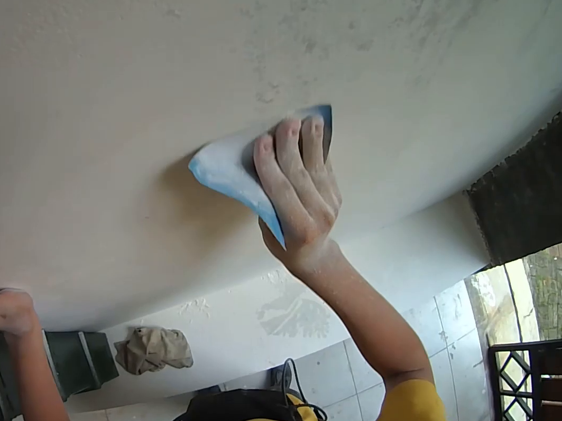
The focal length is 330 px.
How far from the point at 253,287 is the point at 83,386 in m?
0.546

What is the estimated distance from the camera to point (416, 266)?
1158 millimetres

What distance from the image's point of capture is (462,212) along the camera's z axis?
3.755 feet

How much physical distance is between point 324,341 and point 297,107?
2.861ft

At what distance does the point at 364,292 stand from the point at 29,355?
382 millimetres

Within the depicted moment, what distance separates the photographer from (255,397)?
1.427 ft

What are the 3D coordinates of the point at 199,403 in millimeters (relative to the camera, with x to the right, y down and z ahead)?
(-114, 305, 436)

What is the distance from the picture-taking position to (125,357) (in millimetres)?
781

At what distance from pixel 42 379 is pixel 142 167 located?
0.966 ft

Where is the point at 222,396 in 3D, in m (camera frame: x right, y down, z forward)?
(-0.077, 0.286, 0.437)

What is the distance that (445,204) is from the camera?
3.589ft

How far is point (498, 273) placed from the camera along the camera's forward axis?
1910 millimetres

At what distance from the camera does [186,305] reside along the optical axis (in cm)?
88.2

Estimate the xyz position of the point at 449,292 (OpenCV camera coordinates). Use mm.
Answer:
(989, 429, 1644)

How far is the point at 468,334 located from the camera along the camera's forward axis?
5.146 feet

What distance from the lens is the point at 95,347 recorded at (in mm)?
788
